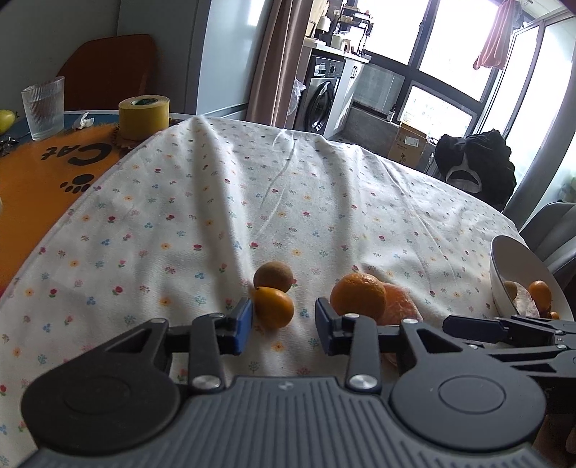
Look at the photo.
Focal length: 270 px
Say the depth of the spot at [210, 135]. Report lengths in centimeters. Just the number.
33.3
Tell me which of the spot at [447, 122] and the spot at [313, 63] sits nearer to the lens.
spot at [313, 63]
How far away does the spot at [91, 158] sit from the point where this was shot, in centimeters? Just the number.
27.1
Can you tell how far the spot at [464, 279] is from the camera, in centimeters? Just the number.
25.3
